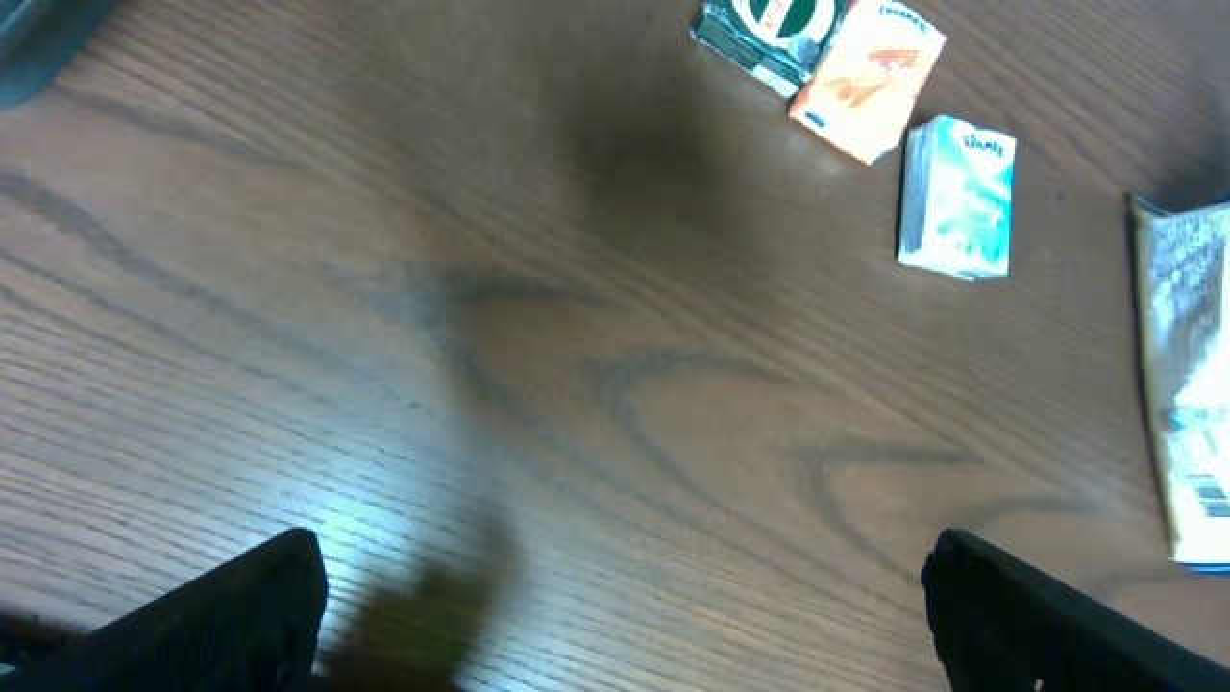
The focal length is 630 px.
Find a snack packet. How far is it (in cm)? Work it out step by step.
Location: (852, 106)
Endpoints: (826, 50), (914, 102)
Span in the image = √((914 - 826)² + (102 - 50)²) = 102 px
Actual span ≈ 5.2 cm
Depth = focal length × actual span / span in the image = 630 × 5.2 / 102 = 32.1 cm
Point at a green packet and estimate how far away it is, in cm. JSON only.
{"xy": [771, 35], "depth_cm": 29.0}
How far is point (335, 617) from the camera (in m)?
0.250
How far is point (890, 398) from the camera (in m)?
0.324
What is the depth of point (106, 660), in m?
0.061
